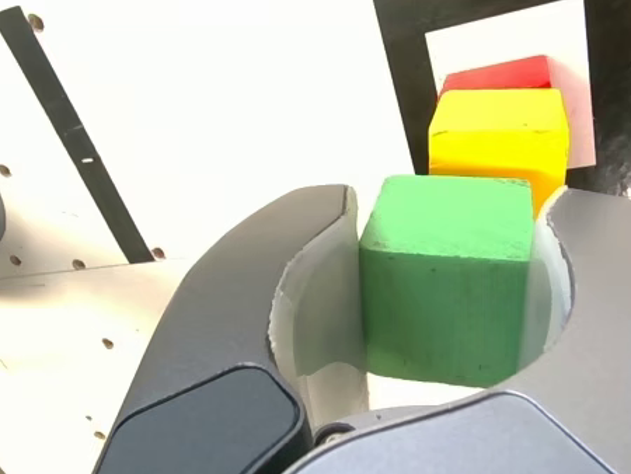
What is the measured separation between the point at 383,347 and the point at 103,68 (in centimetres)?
22.8

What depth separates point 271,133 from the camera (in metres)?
0.270

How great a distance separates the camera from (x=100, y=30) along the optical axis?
27.0cm

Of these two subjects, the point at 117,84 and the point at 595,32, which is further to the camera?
the point at 117,84

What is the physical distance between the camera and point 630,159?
0.223 metres

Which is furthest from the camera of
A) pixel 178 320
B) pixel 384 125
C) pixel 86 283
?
pixel 86 283

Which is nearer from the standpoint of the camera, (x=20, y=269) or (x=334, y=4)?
(x=334, y=4)

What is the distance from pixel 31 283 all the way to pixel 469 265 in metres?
0.362

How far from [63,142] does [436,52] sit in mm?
211

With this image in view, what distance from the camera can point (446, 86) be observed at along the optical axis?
0.724ft

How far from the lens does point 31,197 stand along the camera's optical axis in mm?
344

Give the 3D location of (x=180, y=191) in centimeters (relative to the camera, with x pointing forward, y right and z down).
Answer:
(30.7, -7.4, -2.5)

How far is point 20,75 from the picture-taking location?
29.9cm

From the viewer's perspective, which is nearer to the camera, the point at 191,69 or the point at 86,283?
the point at 191,69

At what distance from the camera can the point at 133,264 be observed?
348mm

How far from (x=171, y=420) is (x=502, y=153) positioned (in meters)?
0.121

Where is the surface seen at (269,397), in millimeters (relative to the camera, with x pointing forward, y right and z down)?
(70, -6, 20)

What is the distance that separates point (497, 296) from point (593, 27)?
15.0 cm

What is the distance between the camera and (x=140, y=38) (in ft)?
0.872

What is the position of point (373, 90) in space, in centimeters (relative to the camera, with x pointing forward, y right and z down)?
(24.3, 2.6, -6.5)

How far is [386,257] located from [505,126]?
69 mm

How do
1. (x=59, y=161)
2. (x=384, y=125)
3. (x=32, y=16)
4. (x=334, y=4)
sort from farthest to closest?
(x=59, y=161) > (x=32, y=16) > (x=384, y=125) > (x=334, y=4)

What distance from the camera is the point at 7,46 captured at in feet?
0.959
